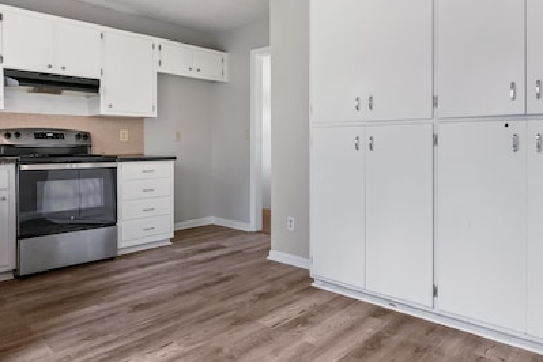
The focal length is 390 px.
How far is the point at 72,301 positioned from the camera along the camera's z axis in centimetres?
284

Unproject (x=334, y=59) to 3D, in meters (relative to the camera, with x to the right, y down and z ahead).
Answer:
(0.47, -0.91, 2.78)

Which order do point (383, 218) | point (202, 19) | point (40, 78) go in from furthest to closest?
point (202, 19)
point (40, 78)
point (383, 218)

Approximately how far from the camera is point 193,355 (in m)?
2.10

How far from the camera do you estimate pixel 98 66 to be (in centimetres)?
385

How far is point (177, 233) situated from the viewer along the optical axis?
4814mm

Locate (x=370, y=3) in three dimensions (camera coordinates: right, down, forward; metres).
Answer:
(0.68, -1.21, 2.51)

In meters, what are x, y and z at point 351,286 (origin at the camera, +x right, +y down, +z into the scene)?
(0.58, 0.74, 2.83)

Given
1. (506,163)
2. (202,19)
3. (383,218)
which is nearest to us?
(506,163)

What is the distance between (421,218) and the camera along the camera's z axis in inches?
94.5

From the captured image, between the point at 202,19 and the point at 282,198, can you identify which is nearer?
the point at 282,198

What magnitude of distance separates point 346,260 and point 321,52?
5.10 ft

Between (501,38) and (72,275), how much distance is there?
3.58 metres

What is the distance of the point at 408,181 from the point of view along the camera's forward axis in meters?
2.45

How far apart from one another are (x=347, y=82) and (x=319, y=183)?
2.58 ft

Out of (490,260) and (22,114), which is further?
(22,114)

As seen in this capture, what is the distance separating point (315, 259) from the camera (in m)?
3.04

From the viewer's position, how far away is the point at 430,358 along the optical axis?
2.02 m

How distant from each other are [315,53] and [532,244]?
1.90 metres

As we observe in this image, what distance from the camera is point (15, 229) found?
10.8ft

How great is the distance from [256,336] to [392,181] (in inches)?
49.6

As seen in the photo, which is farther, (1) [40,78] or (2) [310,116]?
(1) [40,78]

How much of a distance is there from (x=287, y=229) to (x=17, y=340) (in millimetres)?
2061
